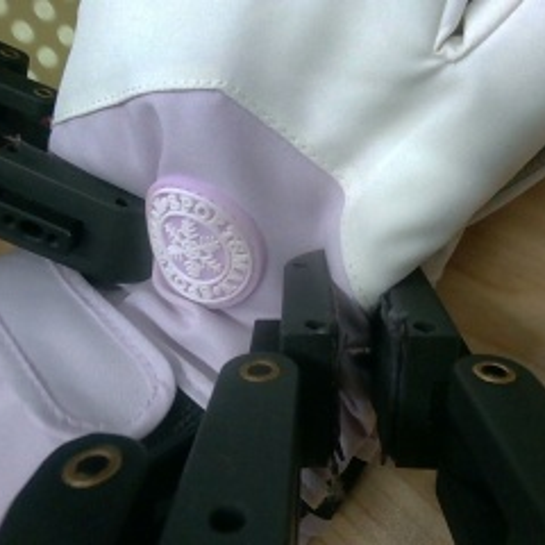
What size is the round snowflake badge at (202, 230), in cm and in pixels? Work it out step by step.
Real size ≈ 2.5 cm
Edges: (190, 179), (221, 305)
Size in the image = sqrt((221 - 190)^2 + (305 - 179)^2) = 130 px
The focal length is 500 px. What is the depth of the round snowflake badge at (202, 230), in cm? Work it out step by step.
Depth = focal length * real size / size in the image = 500 * 2.5 / 130 = 9.6 cm
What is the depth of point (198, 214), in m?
0.090
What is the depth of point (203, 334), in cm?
9.8
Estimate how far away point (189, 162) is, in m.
0.088
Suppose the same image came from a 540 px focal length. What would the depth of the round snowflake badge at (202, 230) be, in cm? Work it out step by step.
Depth = focal length * real size / size in the image = 540 * 2.5 / 130 = 10.4 cm
